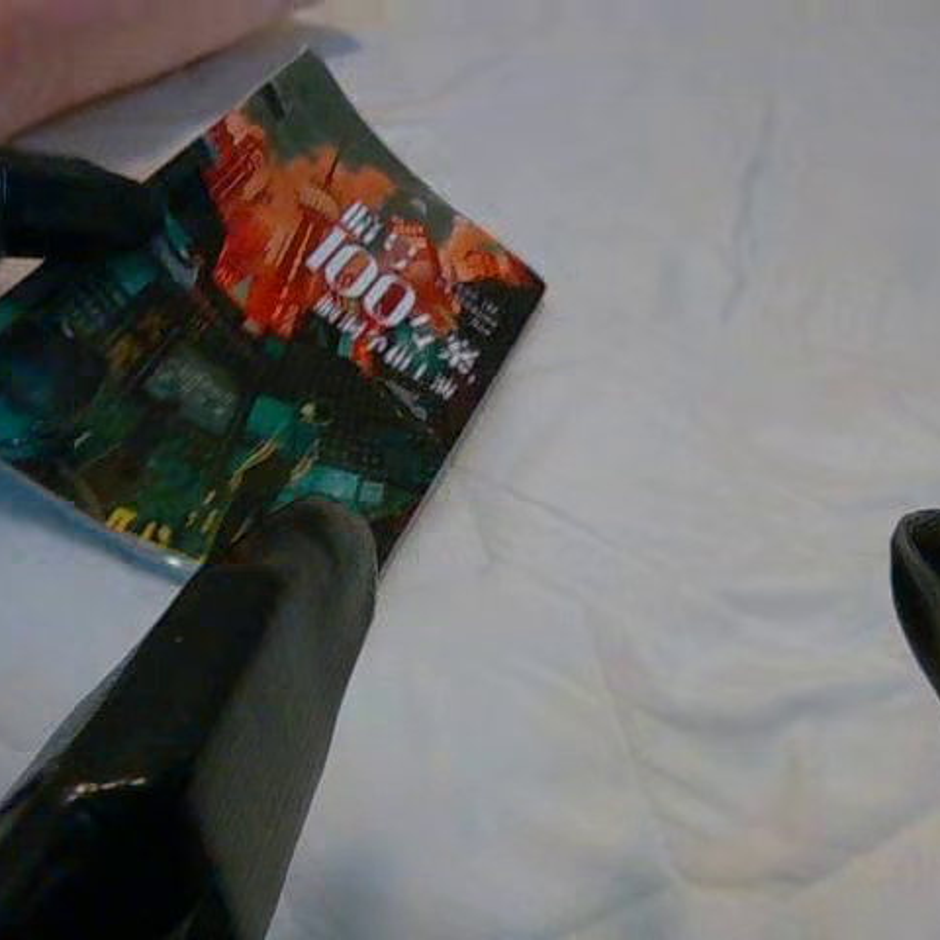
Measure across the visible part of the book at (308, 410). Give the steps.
Real size ≈ 12.5 cm
Endpoints: (146, 250), (412, 514)
Size in pixels = √((412 − 146)² + (514 − 250)²) = 375 px
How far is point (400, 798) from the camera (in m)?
0.234
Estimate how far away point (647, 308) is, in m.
0.401
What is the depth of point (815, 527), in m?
0.331
